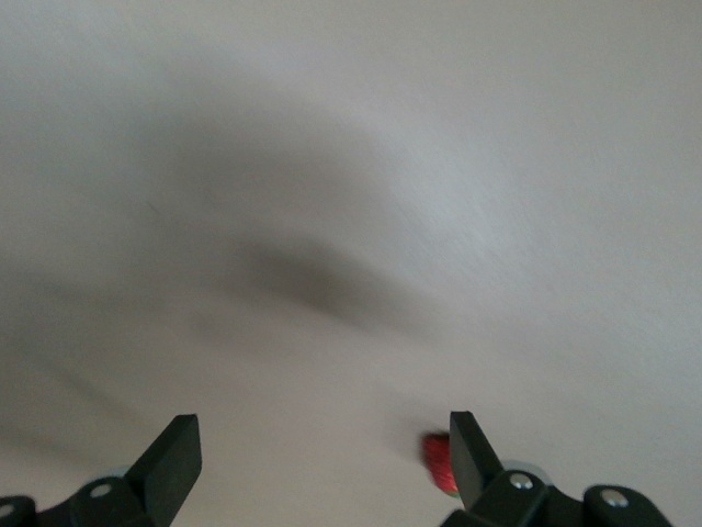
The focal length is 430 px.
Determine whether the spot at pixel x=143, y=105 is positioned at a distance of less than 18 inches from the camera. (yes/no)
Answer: yes
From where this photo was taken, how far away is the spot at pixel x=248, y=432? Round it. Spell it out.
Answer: eleven inches
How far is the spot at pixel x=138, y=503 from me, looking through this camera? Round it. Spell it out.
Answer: four inches
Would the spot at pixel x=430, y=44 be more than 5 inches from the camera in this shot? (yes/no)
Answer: yes
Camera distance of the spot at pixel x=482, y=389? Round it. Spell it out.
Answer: ten inches
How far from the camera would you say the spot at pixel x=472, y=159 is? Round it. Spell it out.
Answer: nine inches
